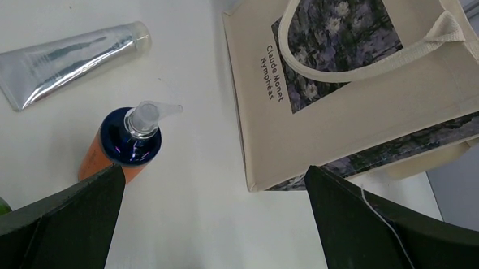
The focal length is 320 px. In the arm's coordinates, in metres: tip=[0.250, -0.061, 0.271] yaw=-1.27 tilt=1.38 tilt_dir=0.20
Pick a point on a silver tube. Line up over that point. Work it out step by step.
Silver tube: at (28, 73)
Spot straight below the gripper: (100, 245)
Gap right in the picture ≈ -0.121 m
Gap up in the picture ≈ 0.184 m
Picture right, in the arm's axes = (cos(yaw), sin(yaw)) = (cos(-1.27), sin(-1.27)) = (0.296, -0.955)
Picture up, in the arm's axes = (-sin(yaw), cos(yaw)) = (0.955, 0.296)
Move = gap right × picture right + gap up × picture up = -0.121 × (0.296, -0.955) + 0.184 × (0.955, 0.296) = (0.140, 0.170) m
New position = tip + move = (0.250, -0.061) + (0.140, 0.170) = (0.390, 0.109) m
Length of the move = √(0.140² + 0.170²) = 0.220 m
Lined up before the move (within 0.02 m)? 0.220 ≥ 0.02, so no
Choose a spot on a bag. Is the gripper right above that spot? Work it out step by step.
Bag: at (355, 69)
Spot straight below the gripper: (100, 245)
Gap right in the picture ≈ 0.213 m
Gap up in the picture ≈ 0.189 m
Picture right, in the arm's axes = (cos(yaw), sin(yaw)) = (cos(-1.27), sin(-1.27)) = (0.296, -0.955)
Picture up, in the arm's axes = (-sin(yaw), cos(yaw)) = (0.955, 0.296)
Move = gap right × picture right + gap up × picture up = 0.213 × (0.296, -0.955) + 0.189 × (0.955, 0.296) = (0.244, -0.147) m
New position = tip + move = (0.250, -0.061) + (0.244, -0.147) = (0.494, -0.208) m
Length of the move = √(0.244² + (-0.147)²) = 0.285 m
Lined up (within 0.02 m)? 0.285 ≥ 0.02, so no
